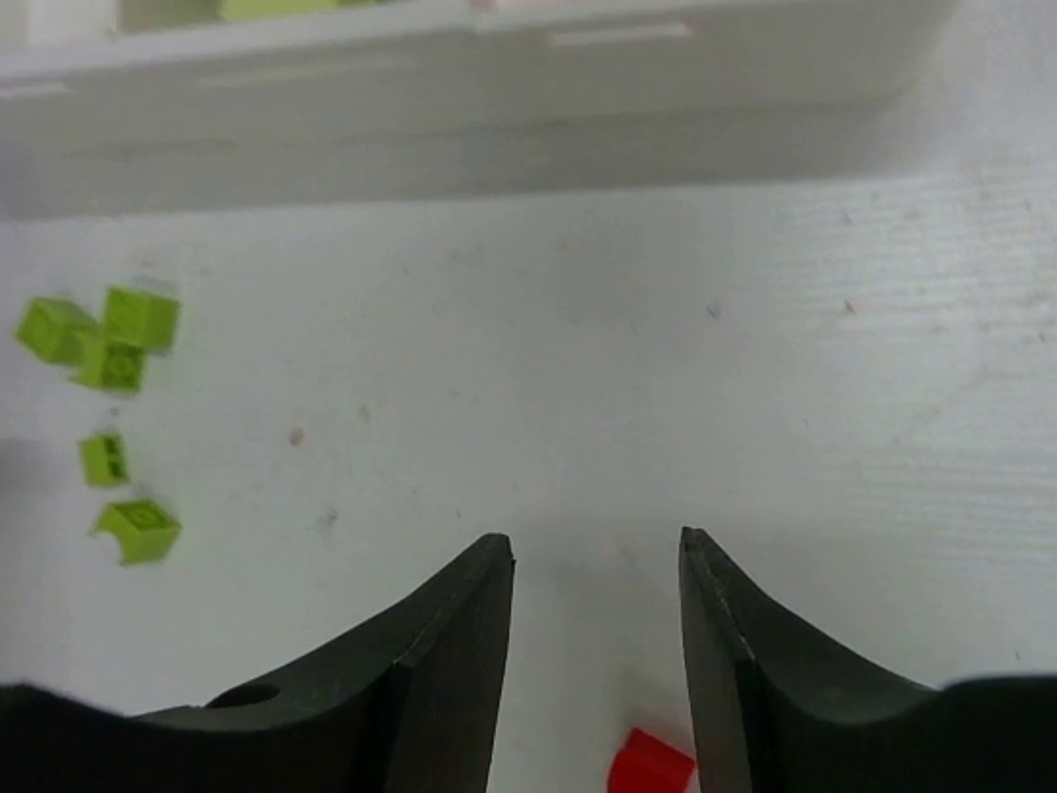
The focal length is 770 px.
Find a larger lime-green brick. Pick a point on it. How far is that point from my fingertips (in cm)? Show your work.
Where the fingertips would meet: pixel (594, 548), depth: about 14.9 cm
Larger lime-green brick: pixel (53, 327), depth: about 23.6 cm
Ahead = object depth - fingertip depth = 23.6 - 14.9 = 8.7 cm
Right of the fingertips: about -17.3 cm
Down from the fingertips: about -5.8 cm
Straight-line distance = sqrt(ahead^2 + right^2 + down^2) = sqrt(8.7^2 + (-17.3)^2 + (-5.8)^2) = 20.2 cm
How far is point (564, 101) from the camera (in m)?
0.185
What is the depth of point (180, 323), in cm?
23.7
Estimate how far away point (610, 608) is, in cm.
20.2
